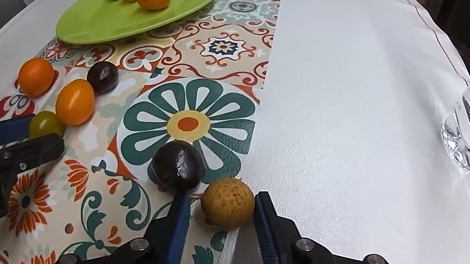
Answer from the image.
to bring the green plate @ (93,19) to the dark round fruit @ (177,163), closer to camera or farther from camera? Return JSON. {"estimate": "closer"}
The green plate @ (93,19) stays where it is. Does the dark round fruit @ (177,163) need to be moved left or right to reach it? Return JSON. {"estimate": "left"}
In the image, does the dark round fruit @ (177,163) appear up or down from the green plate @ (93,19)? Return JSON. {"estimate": "down"}
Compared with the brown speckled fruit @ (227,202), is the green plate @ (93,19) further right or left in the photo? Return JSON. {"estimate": "left"}
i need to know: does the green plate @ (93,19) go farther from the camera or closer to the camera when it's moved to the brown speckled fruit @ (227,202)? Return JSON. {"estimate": "closer"}
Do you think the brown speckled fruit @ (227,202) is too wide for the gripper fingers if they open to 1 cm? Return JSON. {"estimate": true}
